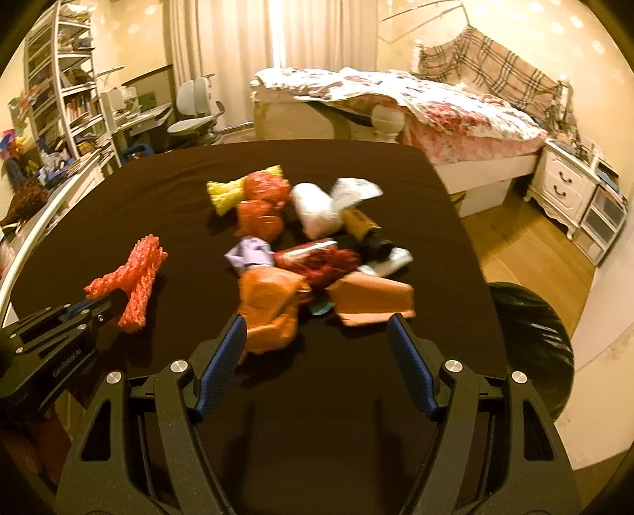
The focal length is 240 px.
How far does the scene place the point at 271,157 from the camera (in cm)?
38.5

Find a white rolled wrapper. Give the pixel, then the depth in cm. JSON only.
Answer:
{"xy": [317, 210], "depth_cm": 20.8}

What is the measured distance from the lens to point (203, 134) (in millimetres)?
2020

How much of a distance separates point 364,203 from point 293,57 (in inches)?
112.29

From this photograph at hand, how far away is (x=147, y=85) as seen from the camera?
5.313 feet

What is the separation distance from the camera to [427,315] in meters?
0.166

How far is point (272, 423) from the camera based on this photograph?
0.391 feet

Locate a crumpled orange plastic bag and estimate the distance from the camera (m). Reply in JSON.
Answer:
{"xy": [270, 313], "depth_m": 0.137}

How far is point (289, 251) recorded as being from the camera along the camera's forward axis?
0.621ft

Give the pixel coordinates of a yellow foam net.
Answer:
(228, 192)

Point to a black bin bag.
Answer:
[531, 341]

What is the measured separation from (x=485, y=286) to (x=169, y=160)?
0.590 meters

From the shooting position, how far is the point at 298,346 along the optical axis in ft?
0.513

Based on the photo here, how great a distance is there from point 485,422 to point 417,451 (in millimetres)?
52

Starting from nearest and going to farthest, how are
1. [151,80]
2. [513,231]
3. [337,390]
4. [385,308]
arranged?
[337,390] → [385,308] → [513,231] → [151,80]

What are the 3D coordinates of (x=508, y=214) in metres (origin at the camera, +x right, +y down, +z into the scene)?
(1.269, -0.279, 1.242)

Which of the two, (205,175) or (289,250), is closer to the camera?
(289,250)

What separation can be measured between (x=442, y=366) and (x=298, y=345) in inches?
4.20

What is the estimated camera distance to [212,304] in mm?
182

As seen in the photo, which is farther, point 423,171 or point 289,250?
point 423,171

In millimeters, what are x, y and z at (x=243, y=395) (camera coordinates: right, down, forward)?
(-48, 88, 132)
